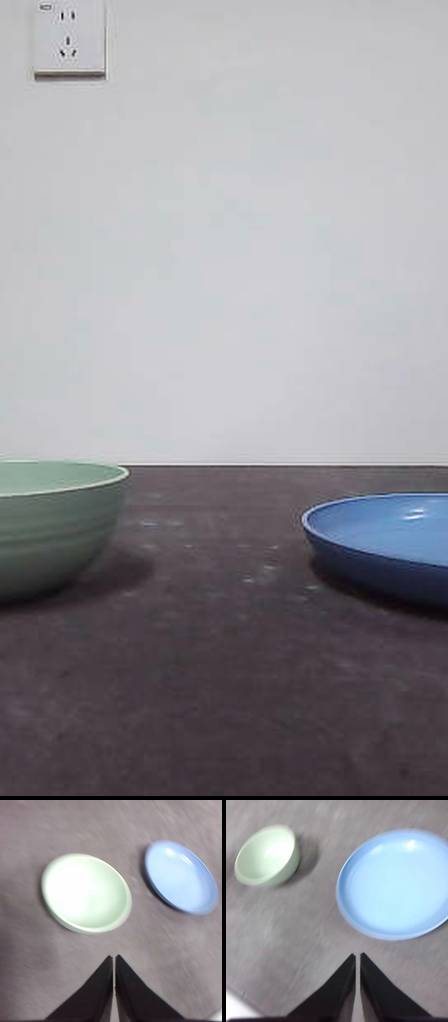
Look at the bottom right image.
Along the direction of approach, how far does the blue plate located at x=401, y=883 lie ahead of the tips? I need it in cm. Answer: ~23.9 cm.
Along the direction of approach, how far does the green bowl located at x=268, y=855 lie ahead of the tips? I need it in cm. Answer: ~39.2 cm.
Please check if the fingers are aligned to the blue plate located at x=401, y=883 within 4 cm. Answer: No.
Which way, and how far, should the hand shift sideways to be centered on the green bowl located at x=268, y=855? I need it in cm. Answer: 20.4 cm to the left.
